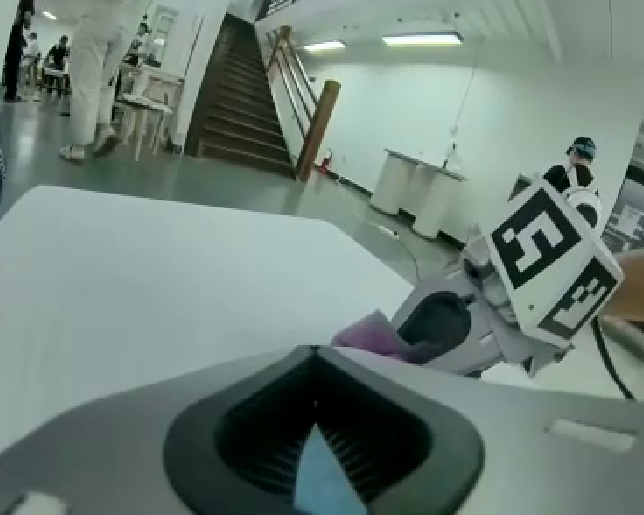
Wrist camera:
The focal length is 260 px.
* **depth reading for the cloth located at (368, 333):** 0.2 meters.
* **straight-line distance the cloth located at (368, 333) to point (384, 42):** 4.5 meters.
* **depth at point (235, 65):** 3.2 meters.
